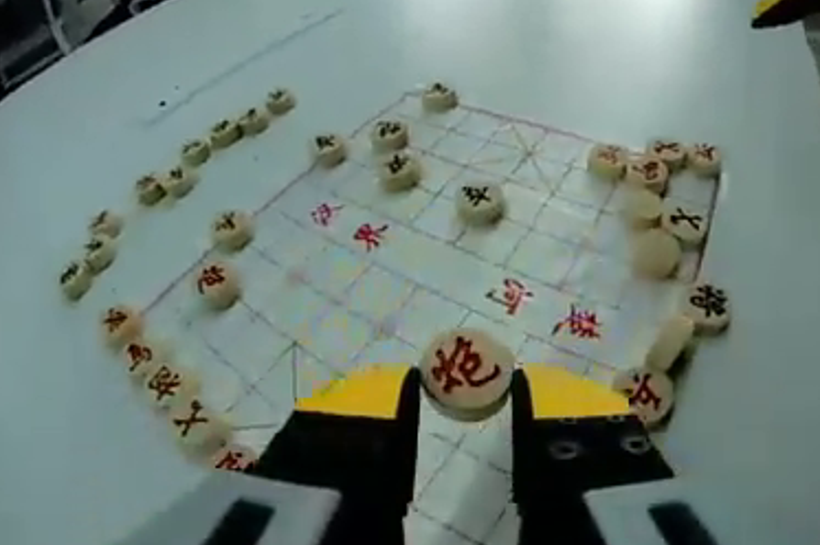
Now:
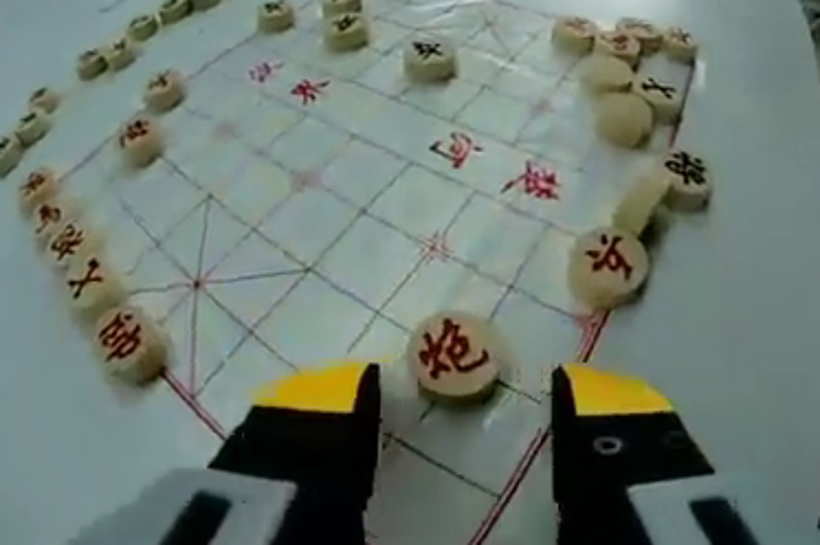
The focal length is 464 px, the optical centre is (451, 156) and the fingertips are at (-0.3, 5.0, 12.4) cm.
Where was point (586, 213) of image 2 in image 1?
[623, 352]
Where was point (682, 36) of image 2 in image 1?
[707, 151]
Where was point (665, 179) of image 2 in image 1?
[690, 318]
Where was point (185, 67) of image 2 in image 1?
[248, 206]
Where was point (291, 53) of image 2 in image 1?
[348, 193]
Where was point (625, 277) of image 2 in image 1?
[654, 408]
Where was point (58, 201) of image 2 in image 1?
[146, 340]
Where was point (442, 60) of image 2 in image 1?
[491, 205]
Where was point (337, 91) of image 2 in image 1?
[397, 236]
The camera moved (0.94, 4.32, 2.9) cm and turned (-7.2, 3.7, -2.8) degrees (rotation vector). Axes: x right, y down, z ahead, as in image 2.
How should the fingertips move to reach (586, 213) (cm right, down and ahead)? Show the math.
In image 1: (623, 352)
Lens distortion: too large to triangulate
Depth ≈ 16.8 cm
Right of the camera ≈ 5.1 cm
Down from the camera ≈ 2.1 cm
From the fingertips = (right, down, depth) - fingertips = (5.1, 2.1, 16.8) - (-0.3, 5.0, 12.4) = (5.4, -2.9, 4.4) cm
Would the fingertips close on that exact spot? no
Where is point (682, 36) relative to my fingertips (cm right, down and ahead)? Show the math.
In image 1: (707, 151)
Lens distortion: too large to triangulate
Depth ≈ 24.8 cm
Right of the camera ≈ 13.9 cm
Down from the camera ≈ -7.3 cm
From the fingertips = (right, down, depth) - fingertips = (13.9, -7.3, 24.8) - (-0.3, 5.0, 12.4) = (14.2, -12.3, 12.4) cm
Would the fingertips close on that exact spot? no
